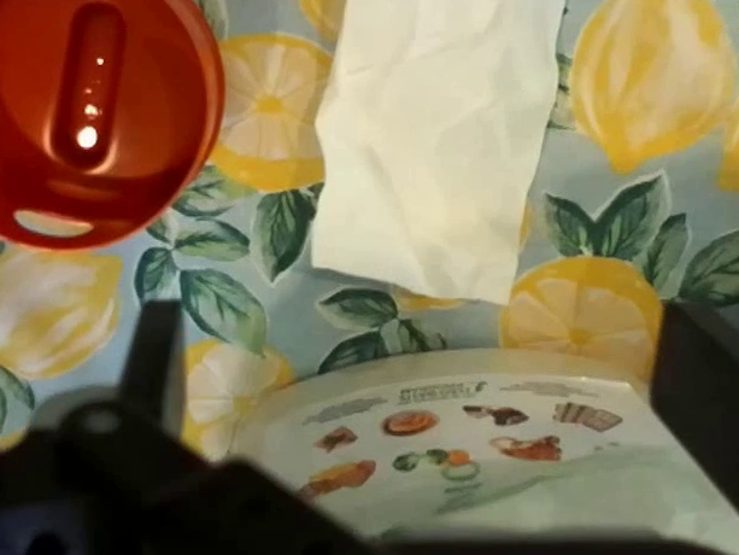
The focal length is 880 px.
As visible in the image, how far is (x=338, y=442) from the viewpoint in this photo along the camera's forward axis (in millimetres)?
355

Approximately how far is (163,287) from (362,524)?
0.618 ft

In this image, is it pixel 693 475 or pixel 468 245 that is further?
pixel 468 245

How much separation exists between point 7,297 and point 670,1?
0.337 metres

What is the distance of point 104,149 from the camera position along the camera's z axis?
1.284 feet

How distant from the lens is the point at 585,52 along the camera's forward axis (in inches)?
15.91

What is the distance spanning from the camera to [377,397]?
0.384m

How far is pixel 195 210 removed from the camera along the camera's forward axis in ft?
1.369

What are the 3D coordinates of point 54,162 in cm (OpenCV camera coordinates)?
(-14.5, -5.3, 39.0)

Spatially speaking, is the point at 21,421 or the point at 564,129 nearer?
the point at 564,129

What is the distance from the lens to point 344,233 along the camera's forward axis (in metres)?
0.405

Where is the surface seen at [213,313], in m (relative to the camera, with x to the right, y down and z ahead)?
(-0.077, 0.018, 0.433)

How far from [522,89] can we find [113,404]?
308 millimetres

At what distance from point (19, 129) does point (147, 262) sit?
0.088 meters

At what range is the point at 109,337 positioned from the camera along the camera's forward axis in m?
0.435

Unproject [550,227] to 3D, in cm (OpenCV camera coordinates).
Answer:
(8.4, -2.4, 43.0)

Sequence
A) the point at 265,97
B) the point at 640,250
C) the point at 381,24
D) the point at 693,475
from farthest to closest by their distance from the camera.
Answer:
the point at 640,250, the point at 265,97, the point at 381,24, the point at 693,475

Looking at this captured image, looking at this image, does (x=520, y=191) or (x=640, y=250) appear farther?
(x=640, y=250)

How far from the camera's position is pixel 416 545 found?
10.0 cm

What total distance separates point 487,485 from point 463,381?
0.106 metres

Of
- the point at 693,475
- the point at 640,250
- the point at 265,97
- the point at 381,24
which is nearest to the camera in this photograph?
the point at 693,475

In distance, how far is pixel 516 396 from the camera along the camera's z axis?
0.375 m

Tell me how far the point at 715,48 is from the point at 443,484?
0.780ft
